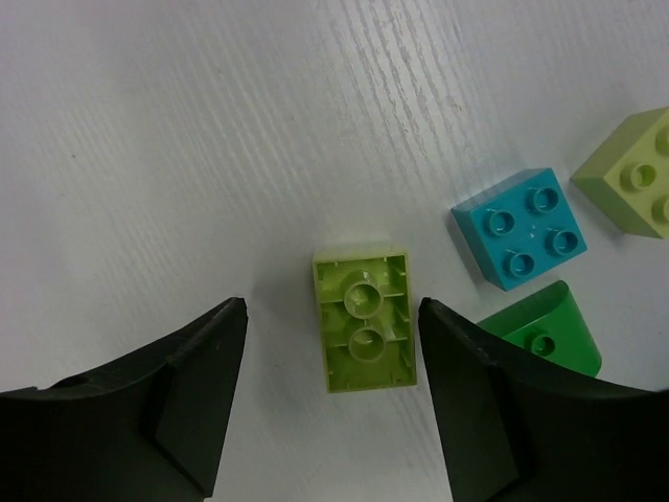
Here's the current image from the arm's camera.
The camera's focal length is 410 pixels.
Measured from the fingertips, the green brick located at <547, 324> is 3.0 inches away.
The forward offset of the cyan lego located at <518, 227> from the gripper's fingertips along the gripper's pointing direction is 0.5 inches.
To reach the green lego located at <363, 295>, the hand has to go right.
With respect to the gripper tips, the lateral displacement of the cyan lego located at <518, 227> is 2.4 inches right.
